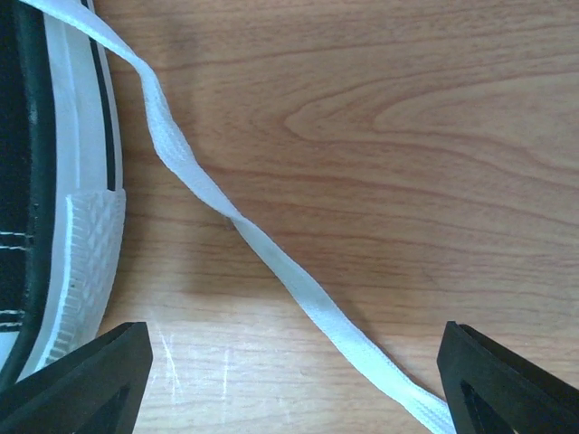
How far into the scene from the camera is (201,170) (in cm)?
10.9

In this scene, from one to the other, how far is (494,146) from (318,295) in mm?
70

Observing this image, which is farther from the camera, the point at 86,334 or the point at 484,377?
the point at 86,334

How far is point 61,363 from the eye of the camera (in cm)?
6.8

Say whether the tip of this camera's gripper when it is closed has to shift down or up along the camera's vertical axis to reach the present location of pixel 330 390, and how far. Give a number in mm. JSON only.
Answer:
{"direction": "down", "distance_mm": 24}

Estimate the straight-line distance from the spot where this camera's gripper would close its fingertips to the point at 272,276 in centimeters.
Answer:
2.4

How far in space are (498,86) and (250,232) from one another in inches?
3.37

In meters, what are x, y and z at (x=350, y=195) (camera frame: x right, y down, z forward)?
(0.018, -0.006, 0.108)

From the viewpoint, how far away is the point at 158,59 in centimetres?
10.4

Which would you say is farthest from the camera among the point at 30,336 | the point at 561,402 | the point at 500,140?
the point at 500,140

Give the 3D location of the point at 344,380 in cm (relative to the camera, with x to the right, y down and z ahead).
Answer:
(1.8, 5.4, 11.7)

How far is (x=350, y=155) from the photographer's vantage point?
0.107 m

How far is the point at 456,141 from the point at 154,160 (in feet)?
0.301

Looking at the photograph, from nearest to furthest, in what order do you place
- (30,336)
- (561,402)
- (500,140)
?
1. (561,402)
2. (30,336)
3. (500,140)

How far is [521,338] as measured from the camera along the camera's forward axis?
11.3 centimetres

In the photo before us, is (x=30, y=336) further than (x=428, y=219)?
No

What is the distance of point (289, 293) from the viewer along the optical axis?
113 millimetres

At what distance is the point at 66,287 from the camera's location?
87 millimetres

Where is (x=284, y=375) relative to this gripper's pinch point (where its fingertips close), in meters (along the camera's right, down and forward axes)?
(-0.003, 0.019, 0.022)

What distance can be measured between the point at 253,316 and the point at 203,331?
1.8 centimetres

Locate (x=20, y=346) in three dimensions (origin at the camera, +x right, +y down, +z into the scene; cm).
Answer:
(-6.5, 3.1, 8.4)

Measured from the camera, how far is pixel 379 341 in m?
0.115

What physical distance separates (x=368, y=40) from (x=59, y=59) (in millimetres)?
80

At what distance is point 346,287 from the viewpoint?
4.43 inches

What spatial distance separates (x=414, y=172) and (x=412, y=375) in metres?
0.067

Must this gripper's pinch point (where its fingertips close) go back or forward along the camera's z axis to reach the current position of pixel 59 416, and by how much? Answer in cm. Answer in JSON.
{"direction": "back", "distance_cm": 3.5}
